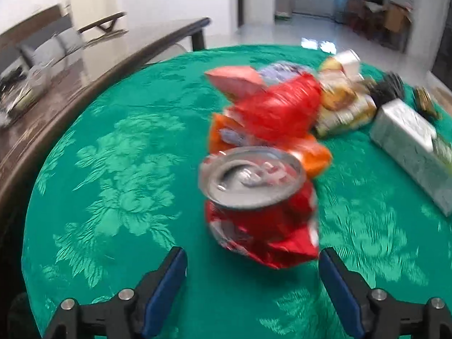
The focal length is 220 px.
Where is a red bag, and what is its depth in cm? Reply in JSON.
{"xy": [282, 112], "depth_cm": 13.4}
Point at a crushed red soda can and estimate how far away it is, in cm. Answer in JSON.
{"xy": [262, 201], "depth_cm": 9.3}
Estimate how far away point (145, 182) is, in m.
0.17
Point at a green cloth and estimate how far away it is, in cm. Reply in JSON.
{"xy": [250, 334], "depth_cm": 10.5}
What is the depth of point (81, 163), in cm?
19.0
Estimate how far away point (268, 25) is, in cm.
276.5
